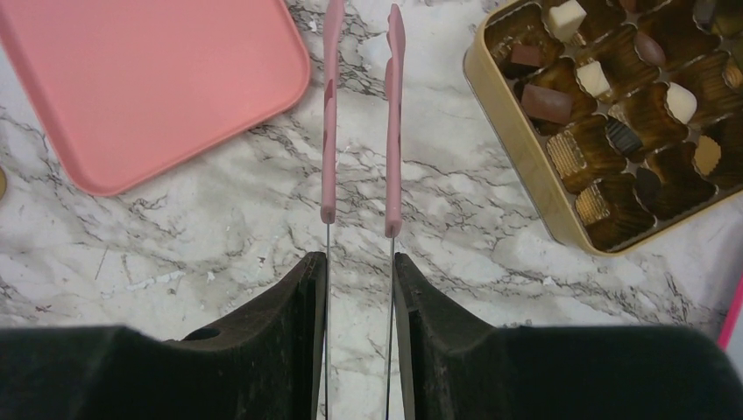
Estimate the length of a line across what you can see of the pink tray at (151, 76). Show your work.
Actual size ≈ 22.2 cm
Edge pixels: (30, 97), (300, 97)
Size in the image = 300 - 30 = 270 px
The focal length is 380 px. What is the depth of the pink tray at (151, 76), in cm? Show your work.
Depth = focal length × actual size / size in the image = 380 × 22.2 / 270 = 31.2 cm
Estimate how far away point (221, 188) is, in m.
0.315
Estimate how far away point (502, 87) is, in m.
0.249
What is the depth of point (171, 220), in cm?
31.9
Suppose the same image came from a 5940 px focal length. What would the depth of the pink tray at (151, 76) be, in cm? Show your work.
Depth = focal length × actual size / size in the image = 5940 × 22.2 / 270 = 488.4 cm
